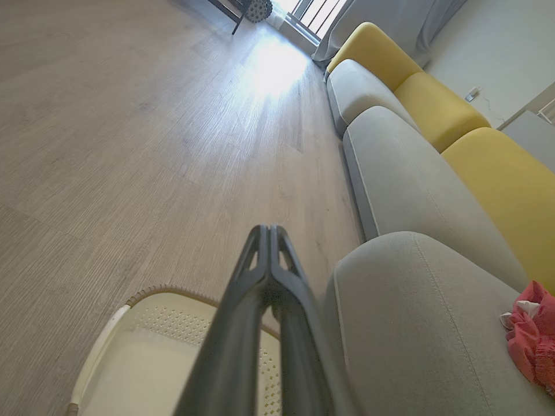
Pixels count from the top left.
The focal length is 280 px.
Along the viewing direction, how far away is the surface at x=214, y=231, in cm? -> 73.7
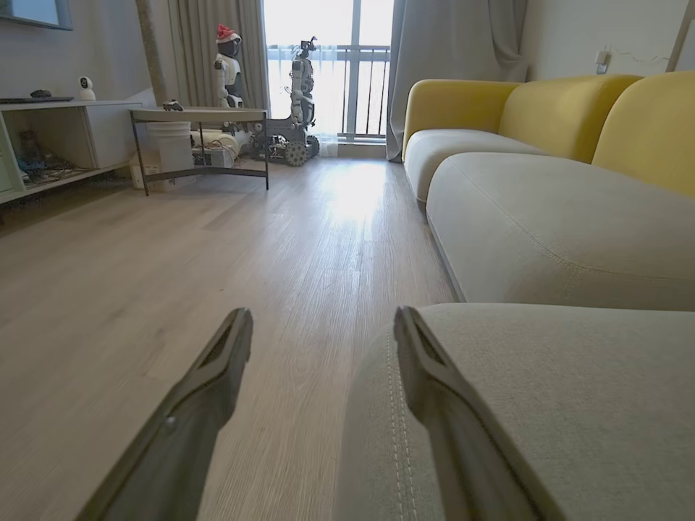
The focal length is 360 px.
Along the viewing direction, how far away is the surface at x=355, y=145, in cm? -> 345.1
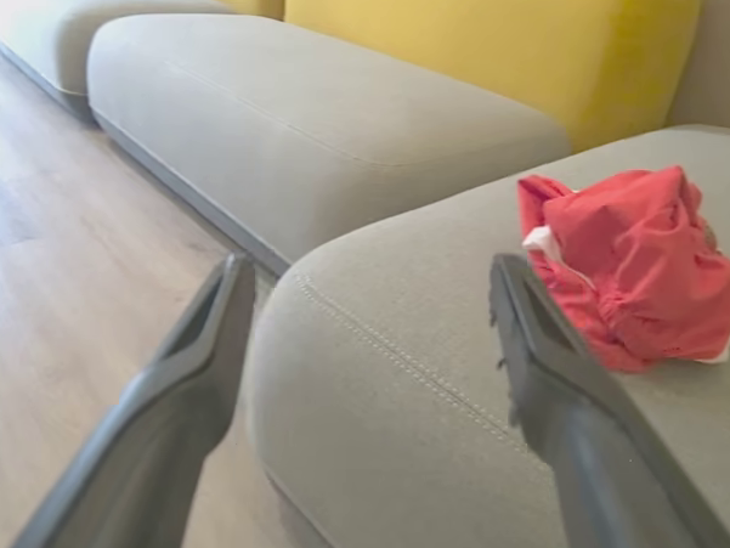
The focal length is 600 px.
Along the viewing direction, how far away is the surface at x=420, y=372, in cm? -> 48.1
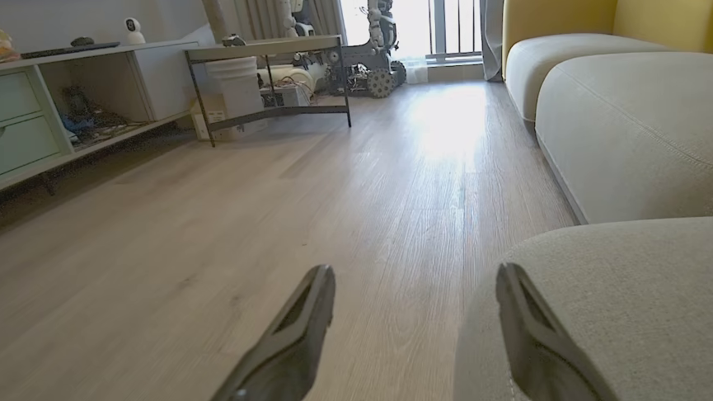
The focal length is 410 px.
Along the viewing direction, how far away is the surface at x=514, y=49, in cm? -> 220.3
